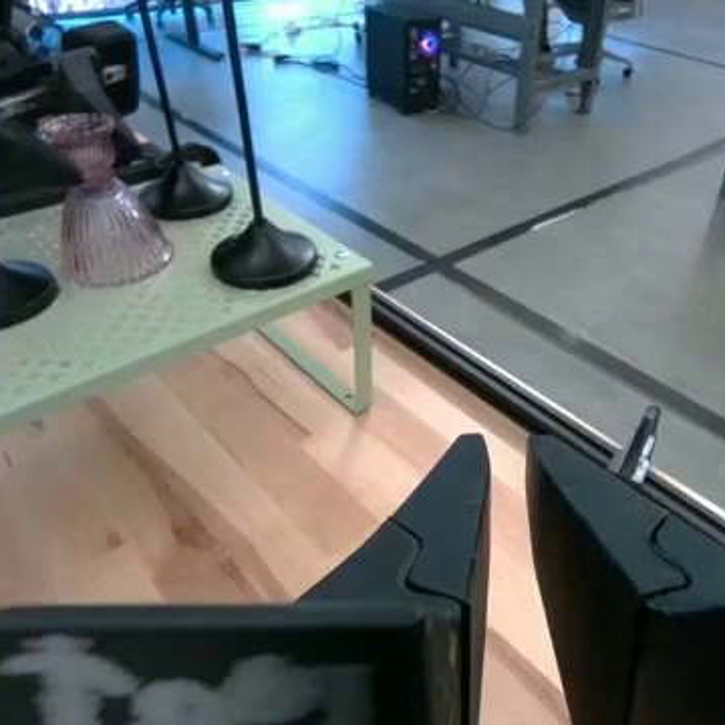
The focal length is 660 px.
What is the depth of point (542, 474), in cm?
9.2
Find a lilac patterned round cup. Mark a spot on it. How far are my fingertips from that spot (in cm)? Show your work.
Where the fingertips would meet: pixel (520, 471), depth ~ 10.9 cm
Lilac patterned round cup: pixel (119, 250), depth ~ 40.0 cm
Forward = object depth - fingertip depth = 40.0 - 10.9 = 29.1 cm
Right of the fingertips ~ -21.8 cm
Down from the fingertips ~ -8.6 cm
Straight-line distance = sqrt(forward**2 + right**2 + down**2) = sqrt(29.1**2 + (-21.8)**2 + (-8.6)**2) = 37.4 cm
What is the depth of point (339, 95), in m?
3.745
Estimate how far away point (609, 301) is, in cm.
222.3
